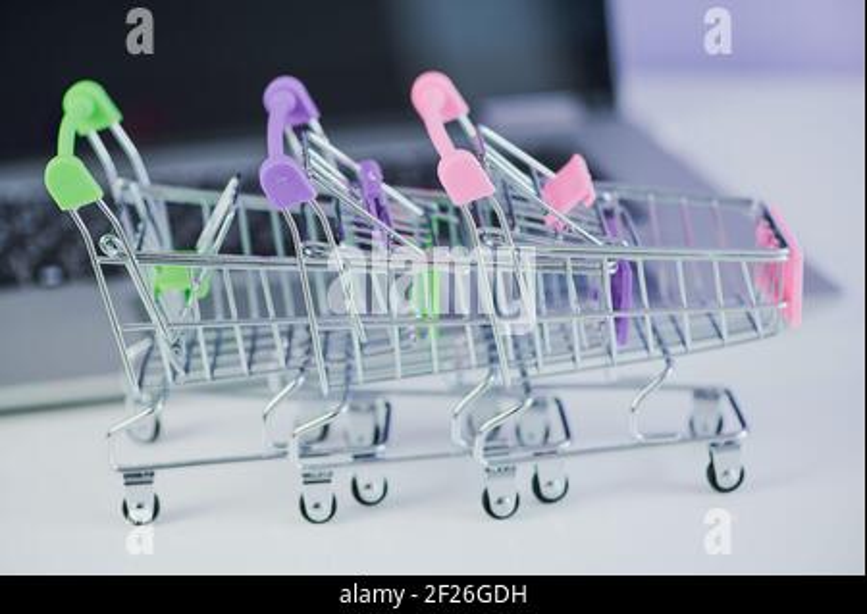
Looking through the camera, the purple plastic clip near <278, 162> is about 48.4 cm away.
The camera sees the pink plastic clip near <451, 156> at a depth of 49.2 cm.
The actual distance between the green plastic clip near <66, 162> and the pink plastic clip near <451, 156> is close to 9.5 cm.
